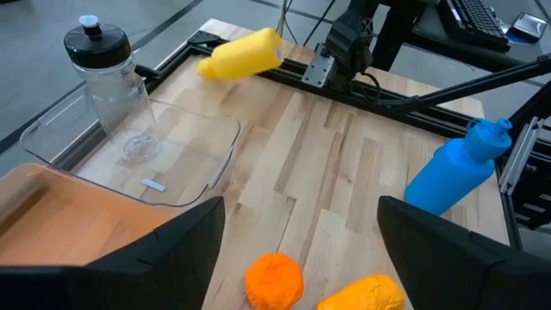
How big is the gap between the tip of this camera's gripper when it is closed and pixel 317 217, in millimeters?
356

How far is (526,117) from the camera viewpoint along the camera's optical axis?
520 mm

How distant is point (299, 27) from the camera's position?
8.451 feet

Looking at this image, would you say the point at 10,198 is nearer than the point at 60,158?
Yes

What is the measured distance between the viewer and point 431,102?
0.56m

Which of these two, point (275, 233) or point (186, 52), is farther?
point (186, 52)

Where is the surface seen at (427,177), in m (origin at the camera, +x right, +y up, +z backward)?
(0.235, -0.032, -0.436)

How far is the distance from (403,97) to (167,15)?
2.42m

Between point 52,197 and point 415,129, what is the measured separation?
681 millimetres

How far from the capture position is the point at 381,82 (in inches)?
27.40

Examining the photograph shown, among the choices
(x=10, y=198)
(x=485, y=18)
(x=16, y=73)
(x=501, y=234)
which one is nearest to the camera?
(x=10, y=198)

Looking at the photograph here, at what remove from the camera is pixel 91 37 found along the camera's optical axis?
1.050ft

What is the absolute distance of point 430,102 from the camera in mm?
565

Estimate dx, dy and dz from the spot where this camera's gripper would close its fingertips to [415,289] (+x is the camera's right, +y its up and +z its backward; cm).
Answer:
(3.1, -2.0, 2.7)

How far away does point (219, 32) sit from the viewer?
746 millimetres

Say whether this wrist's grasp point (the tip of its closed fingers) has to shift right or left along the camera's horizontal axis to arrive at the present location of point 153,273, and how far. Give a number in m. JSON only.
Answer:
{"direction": "left", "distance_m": 0.035}

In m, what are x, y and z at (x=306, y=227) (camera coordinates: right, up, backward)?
(0.046, -0.110, -0.439)

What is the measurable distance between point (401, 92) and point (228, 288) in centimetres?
58.6

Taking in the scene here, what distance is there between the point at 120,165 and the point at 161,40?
6.740ft

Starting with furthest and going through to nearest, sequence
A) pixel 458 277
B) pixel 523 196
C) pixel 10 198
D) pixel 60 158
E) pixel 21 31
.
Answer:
pixel 21 31 → pixel 523 196 → pixel 60 158 → pixel 10 198 → pixel 458 277

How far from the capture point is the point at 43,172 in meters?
0.38

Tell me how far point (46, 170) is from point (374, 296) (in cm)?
46.1

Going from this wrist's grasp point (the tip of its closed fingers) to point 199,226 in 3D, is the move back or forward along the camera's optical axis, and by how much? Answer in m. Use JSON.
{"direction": "back", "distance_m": 0.032}

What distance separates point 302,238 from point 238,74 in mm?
338

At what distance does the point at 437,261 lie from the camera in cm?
7.2

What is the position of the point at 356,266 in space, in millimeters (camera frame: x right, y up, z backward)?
(117, -161, -411)
